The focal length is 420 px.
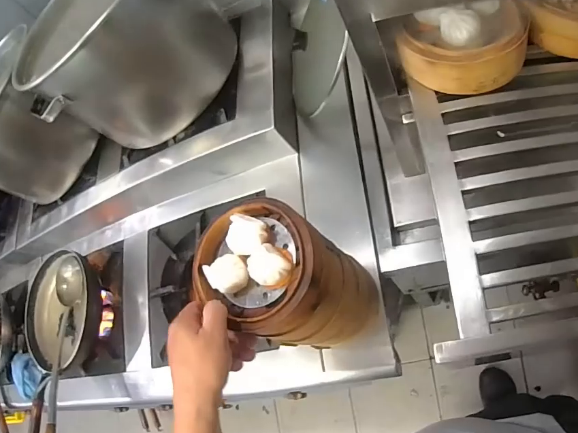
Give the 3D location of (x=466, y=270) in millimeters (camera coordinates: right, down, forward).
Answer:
(157, 46, 348)

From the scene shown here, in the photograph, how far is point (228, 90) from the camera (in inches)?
31.88

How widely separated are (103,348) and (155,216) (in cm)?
33.8

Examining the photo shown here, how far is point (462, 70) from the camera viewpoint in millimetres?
371

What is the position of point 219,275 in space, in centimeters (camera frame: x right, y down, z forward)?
(-7.5, 6.2, 44.6)

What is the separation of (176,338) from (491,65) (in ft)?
1.36

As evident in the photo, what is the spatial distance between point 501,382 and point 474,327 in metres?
1.07

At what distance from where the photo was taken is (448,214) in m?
0.37

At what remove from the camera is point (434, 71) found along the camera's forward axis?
398mm

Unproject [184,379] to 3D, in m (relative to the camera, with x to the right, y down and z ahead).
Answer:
(-0.106, 0.150, 0.374)

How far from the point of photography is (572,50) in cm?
36.7

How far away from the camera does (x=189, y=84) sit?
81.7cm

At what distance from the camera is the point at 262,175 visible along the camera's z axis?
0.84m

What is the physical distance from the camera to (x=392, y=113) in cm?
51.1

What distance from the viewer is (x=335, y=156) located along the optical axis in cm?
83.3
